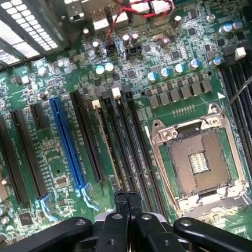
Input: camera to the point at 220,168 distance pls
Output: About 22.6 cm.
Input: the depth at the bare processor socket at 200,161?
Output: About 22.6 cm.
Input: how far is it the bare processor socket at 200,161 to the point at 214,35
Output: About 12.1 cm.
Input: Range to the point at 210,145?
Output: About 22.5 cm.
Input: Estimate the real-world distance between the point at 220,168 and the point at 199,160.
Output: About 2.2 cm.
Input: How far back from the lens is the point at 199,30?
Output: About 22.6 cm.
Input: What depth would a depth sensor at the camera report for the point at 225,14?
Output: About 22.7 cm.
